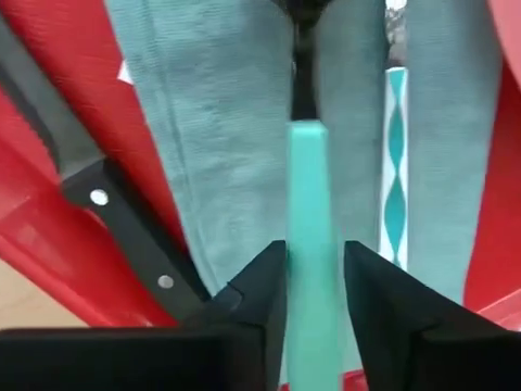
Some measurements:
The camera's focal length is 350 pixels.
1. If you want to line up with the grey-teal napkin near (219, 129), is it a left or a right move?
left
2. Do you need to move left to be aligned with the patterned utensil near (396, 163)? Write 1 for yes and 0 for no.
0
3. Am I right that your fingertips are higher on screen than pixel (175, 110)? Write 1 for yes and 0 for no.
0
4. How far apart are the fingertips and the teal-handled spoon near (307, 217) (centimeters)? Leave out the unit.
2.0
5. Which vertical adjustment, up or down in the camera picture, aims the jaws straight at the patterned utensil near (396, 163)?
up
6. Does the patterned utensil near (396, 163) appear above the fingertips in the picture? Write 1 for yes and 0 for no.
1
